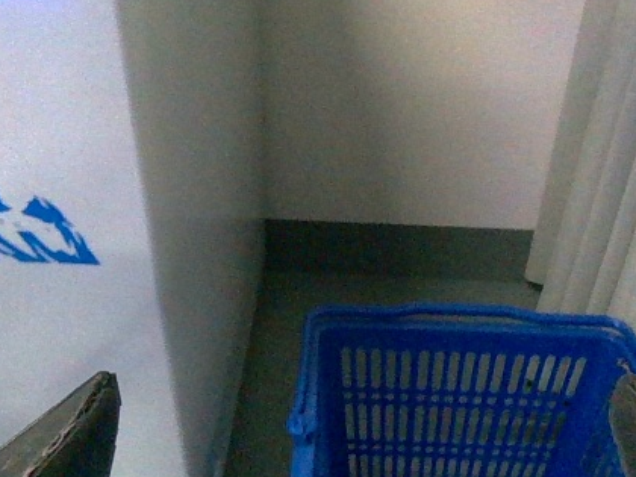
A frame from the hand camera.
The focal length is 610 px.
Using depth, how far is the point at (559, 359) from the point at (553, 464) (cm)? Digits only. 16.3
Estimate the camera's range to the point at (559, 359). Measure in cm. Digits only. 56.1
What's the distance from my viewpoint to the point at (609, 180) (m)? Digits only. 0.664
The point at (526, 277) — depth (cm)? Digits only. 104.8
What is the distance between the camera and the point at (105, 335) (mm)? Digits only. 369
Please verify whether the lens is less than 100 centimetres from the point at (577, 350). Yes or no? Yes.
